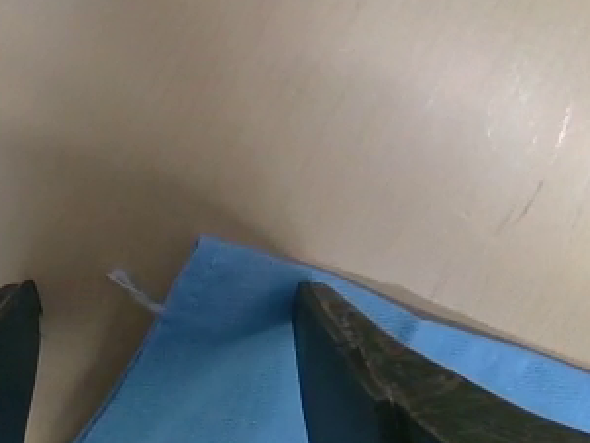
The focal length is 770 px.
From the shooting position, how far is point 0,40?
12.6 cm

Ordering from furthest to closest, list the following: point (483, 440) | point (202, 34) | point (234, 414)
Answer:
point (234, 414)
point (202, 34)
point (483, 440)

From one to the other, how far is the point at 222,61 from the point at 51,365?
68 millimetres

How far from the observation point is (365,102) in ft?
0.46

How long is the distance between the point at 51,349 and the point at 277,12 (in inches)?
3.04

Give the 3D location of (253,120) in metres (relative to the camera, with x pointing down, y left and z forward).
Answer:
(-0.018, 0.008, 0.138)

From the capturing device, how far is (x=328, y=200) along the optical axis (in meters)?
0.15

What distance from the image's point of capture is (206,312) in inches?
5.90

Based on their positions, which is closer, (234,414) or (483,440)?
(483,440)

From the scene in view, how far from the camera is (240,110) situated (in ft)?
0.45

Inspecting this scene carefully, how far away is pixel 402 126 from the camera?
143mm

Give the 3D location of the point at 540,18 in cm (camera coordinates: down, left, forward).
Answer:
(-3.6, -4.3, 14.1)

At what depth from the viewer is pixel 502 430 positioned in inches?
3.15

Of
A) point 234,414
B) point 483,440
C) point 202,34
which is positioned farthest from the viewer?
point 234,414

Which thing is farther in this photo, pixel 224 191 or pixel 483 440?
pixel 224 191

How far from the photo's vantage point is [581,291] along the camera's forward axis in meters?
0.16

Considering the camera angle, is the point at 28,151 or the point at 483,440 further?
the point at 28,151

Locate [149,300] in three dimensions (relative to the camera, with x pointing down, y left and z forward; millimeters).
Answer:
(15, 28, 147)

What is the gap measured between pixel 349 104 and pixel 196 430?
72 millimetres

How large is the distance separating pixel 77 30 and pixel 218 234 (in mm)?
45

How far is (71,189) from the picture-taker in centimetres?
13.8

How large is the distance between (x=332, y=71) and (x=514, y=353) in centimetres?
7.0

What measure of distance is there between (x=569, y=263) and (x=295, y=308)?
0.181ft
